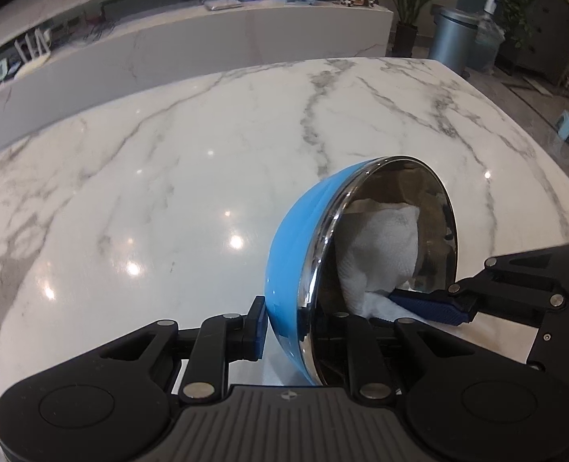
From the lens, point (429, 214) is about 16.1 cm away.
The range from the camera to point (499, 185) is 29.5 cm.
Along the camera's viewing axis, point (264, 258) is 23.1 cm out.
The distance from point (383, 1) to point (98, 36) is 156.1 cm.
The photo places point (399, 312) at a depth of 15.9 cm.
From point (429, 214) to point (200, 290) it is 16.5 cm.
